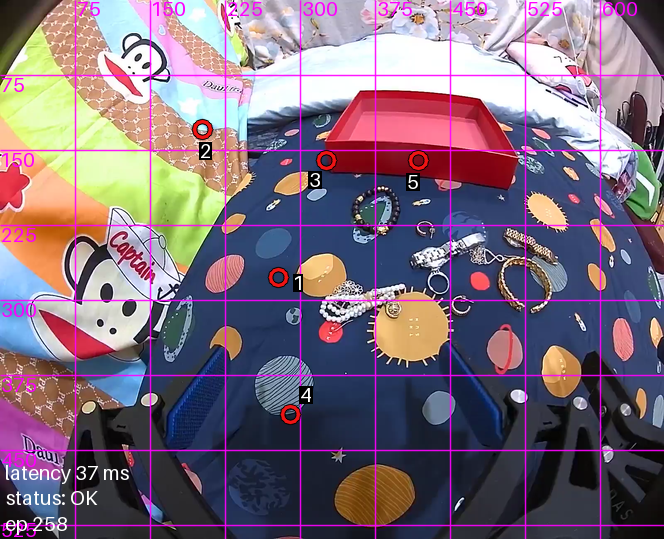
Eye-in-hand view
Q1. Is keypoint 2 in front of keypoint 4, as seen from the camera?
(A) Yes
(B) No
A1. B

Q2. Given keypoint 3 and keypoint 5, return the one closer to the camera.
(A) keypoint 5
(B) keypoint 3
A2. A

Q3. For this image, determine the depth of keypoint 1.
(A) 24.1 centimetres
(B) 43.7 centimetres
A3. A

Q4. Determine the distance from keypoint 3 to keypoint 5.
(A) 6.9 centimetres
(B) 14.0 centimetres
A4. B

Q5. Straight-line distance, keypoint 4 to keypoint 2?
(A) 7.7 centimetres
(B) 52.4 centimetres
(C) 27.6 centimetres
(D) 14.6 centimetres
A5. B

